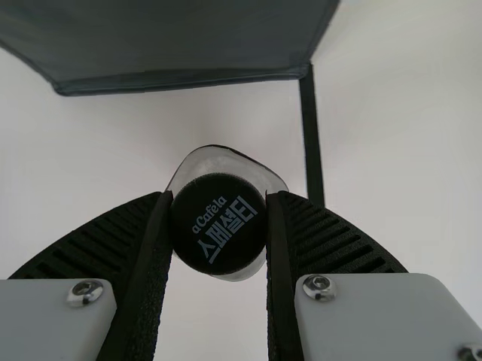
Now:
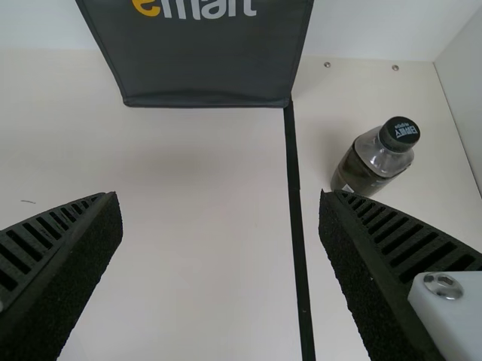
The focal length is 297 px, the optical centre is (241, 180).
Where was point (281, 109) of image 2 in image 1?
[295, 80]
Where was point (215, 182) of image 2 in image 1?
hidden
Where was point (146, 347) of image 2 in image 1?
out of view
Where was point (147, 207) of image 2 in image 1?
hidden
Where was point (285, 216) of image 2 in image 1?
hidden
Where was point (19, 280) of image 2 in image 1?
on the gripper
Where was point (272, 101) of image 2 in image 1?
[281, 71]
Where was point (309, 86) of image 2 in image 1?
[337, 35]
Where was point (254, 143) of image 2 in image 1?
[258, 144]
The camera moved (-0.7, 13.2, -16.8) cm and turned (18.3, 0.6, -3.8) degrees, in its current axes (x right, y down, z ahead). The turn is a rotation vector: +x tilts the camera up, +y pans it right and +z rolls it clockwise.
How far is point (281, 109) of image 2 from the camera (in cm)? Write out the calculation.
Same point in image 1: (295, 80)
Lens distortion: small
Corrected for the turn = (295, 80) rotated by (-18.3, -0.6, 3.8) degrees = (292, 182)
Parallax in y = 182 - 109 = 73 px
Pixels from centre = 182 - 180 = 2 px
Depth = (focal length * move down - pixels from centre * move ahead) / parallax = (297 * 13.2 - 2 * (-16.8)) / 73 = (3920.4 - (-33.6)) / 73 = 3954 / 73 = 54.2 cm
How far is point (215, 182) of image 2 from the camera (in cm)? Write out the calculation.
Same point in image 1: hidden, so can't triangulate
Depth: about 47.1 cm
